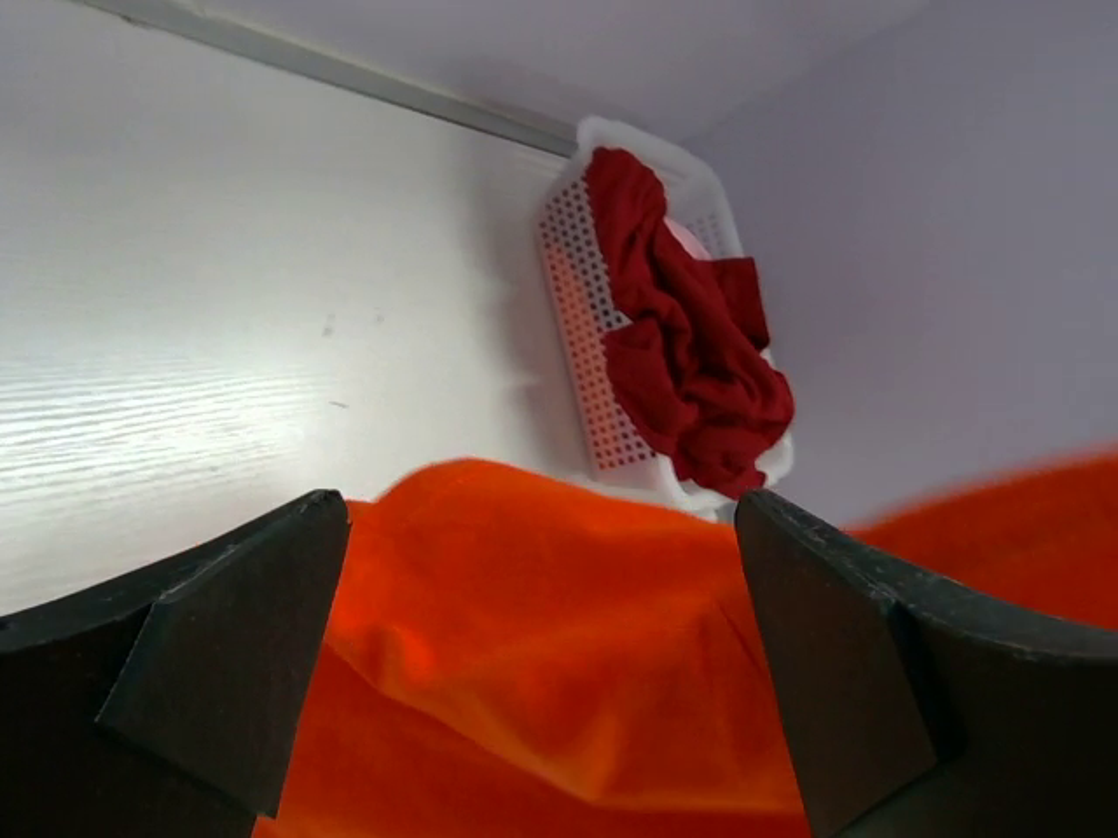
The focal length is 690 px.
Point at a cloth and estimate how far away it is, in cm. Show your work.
Position in the image: (696, 388)
Endpoints: (635, 157), (731, 496)
Size in pixels = √((731 − 635)² + (496 − 157)²) = 352 px
True size ≈ 29.2 cm
Distance = focal length × true size ÷ size in pixels = 690 × 29.2 ÷ 352 = 57.2 cm
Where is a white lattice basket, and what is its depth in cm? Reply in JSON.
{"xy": [622, 461], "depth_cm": 59.3}
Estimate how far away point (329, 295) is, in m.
0.47
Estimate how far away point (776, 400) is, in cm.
55.0
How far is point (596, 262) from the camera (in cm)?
57.4
